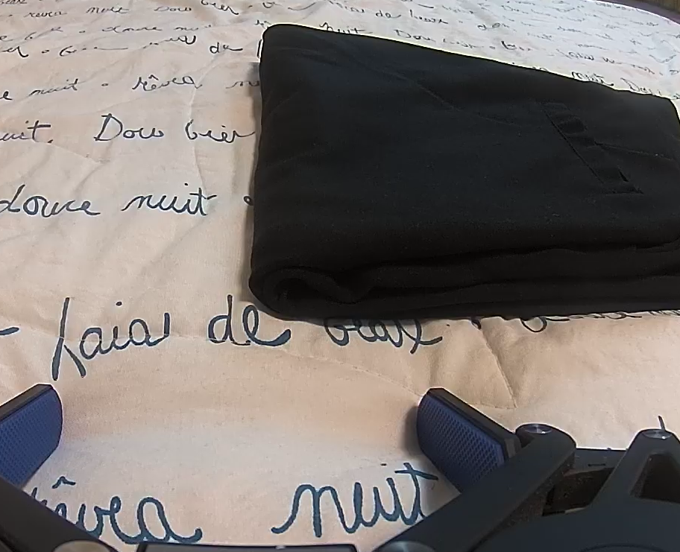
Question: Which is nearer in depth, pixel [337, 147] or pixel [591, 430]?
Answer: Pixel [591, 430]

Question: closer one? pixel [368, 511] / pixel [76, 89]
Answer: Pixel [368, 511]

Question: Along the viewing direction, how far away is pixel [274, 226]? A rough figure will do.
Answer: 15 centimetres

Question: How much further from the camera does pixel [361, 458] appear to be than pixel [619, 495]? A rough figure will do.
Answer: 5 centimetres

